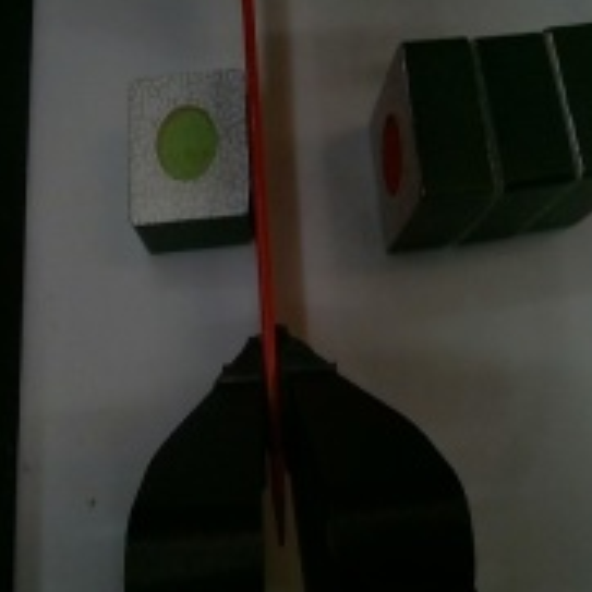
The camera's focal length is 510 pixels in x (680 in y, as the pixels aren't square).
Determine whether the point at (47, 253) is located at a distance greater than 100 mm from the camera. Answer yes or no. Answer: yes
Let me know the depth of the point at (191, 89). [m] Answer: 0.149 m
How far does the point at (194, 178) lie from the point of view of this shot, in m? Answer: 0.144 m
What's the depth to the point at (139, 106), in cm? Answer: 14.7 cm
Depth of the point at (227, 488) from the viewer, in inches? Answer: 3.0 in
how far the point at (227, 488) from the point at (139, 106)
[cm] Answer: 10.2 cm
